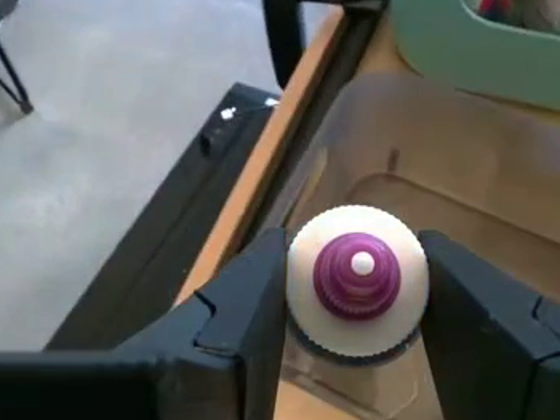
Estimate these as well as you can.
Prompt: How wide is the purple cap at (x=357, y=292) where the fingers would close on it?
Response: 1.5cm

